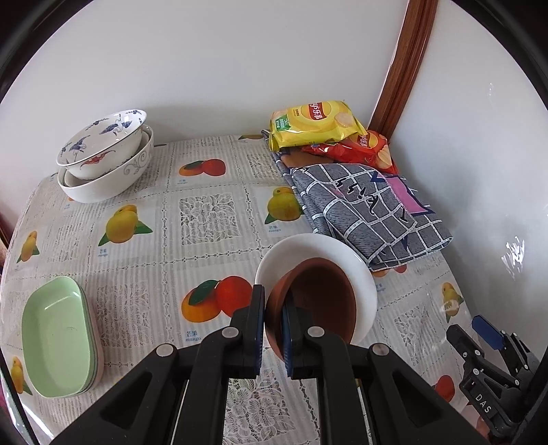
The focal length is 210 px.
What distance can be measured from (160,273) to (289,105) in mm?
446

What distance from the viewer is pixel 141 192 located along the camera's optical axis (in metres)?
0.294

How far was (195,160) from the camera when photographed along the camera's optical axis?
36.2 centimetres

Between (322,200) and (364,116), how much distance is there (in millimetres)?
441

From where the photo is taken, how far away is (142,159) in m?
0.263

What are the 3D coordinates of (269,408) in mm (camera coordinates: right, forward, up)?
(-1, 162, -171)

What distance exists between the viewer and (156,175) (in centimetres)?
32.6

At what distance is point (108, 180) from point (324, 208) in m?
0.305

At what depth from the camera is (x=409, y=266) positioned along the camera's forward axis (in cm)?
29.1

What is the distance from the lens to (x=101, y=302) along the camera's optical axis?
189 mm

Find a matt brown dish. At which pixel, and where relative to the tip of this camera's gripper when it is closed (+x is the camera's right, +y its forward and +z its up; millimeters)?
[318,301], offset (32, 4, -8)

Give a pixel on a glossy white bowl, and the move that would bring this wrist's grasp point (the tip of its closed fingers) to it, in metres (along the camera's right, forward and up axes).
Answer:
[359, 274], offset (0.096, 0.079, -0.003)

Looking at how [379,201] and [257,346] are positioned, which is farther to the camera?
[379,201]

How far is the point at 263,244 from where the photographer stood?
0.900ft

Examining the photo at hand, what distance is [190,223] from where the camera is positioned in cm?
27.7

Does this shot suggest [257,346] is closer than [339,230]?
Yes

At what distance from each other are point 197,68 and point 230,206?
30.2 centimetres

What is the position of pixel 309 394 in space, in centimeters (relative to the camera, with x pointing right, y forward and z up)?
(4.1, 17.4, -16.4)

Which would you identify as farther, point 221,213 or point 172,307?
point 221,213
